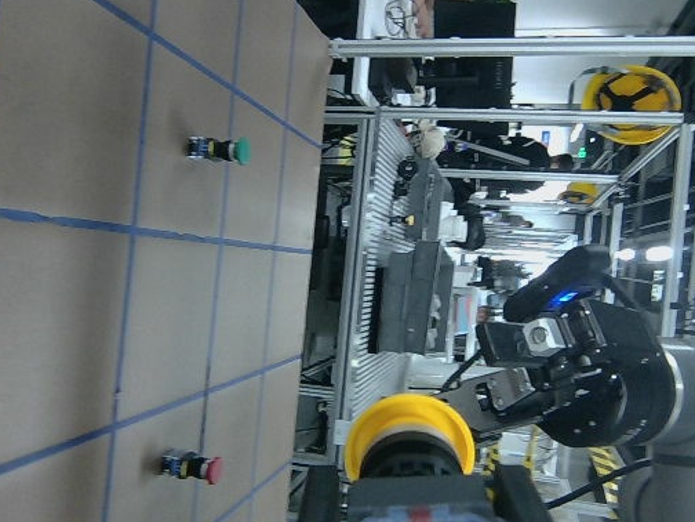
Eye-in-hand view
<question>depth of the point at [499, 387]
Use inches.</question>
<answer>Approximately 15 inches.</answer>
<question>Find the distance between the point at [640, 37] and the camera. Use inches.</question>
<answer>It's about 52 inches away.</answer>
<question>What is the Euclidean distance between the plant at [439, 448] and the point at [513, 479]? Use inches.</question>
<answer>I can't spot any plant.</answer>
